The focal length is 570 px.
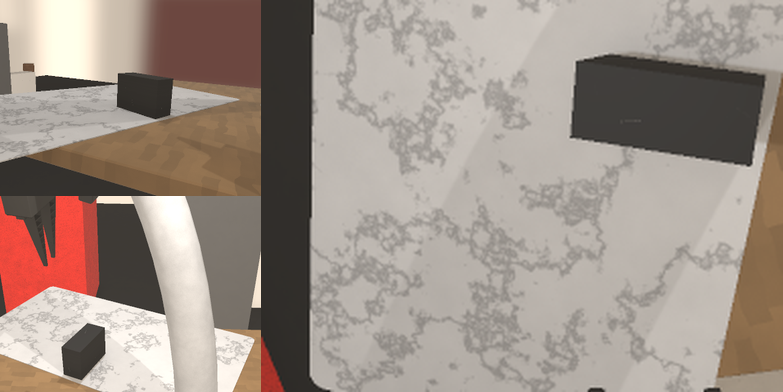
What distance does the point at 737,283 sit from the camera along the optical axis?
41.0 cm

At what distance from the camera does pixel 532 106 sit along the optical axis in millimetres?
435

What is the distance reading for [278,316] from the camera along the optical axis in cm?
170.0

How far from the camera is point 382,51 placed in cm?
47.4

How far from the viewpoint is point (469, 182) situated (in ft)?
1.56

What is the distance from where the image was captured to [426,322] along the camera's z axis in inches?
21.02

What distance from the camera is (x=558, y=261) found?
465 millimetres

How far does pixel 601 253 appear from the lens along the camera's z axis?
447 millimetres
